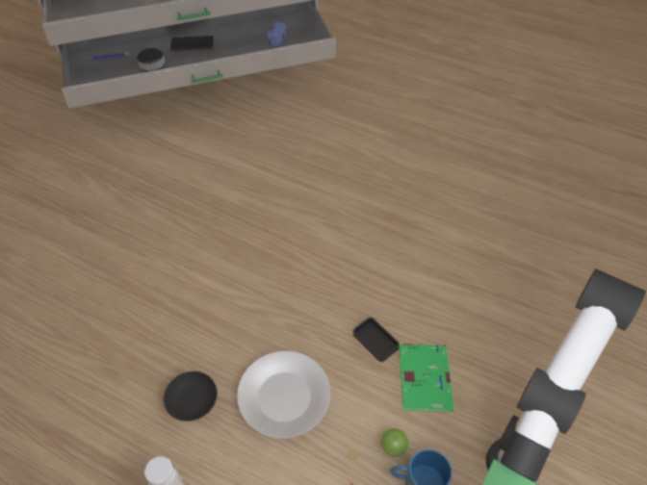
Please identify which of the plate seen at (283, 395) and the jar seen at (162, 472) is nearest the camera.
The jar
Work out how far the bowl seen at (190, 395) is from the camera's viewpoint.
Approximately 147 cm
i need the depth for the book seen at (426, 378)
Approximately 150 cm
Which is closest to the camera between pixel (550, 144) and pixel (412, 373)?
Pixel (412, 373)
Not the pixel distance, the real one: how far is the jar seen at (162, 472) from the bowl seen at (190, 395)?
Approximately 27 cm
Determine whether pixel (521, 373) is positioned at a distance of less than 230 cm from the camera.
Yes
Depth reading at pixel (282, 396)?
Approximately 147 cm
